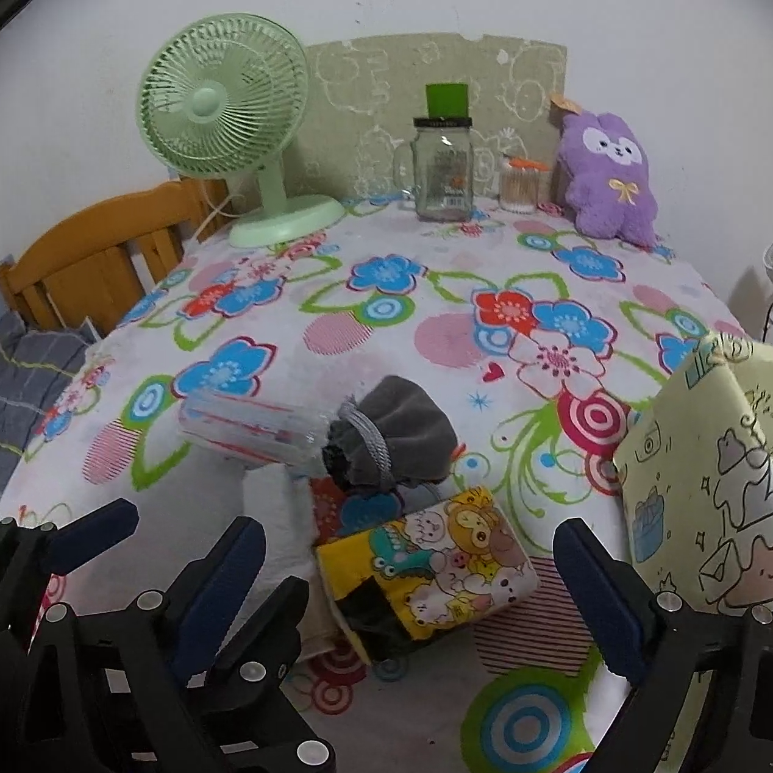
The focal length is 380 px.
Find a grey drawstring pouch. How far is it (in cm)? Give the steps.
Location: (389, 438)
Edge pixels: (333, 477), (442, 411)
Size in the image = sqrt((442 - 333)^2 + (477 - 411)^2) = 127 px
Physical size ≈ 5.9 cm
Distance = focal length * physical size / size in the image = 380 * 5.9 / 127 = 17.7 cm
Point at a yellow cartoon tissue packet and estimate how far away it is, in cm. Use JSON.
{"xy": [433, 570], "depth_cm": 13.1}
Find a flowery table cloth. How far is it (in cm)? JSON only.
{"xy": [534, 331], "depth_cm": 26.5}
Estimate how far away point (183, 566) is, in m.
0.157
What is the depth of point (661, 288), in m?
0.317
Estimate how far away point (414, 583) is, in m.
0.128
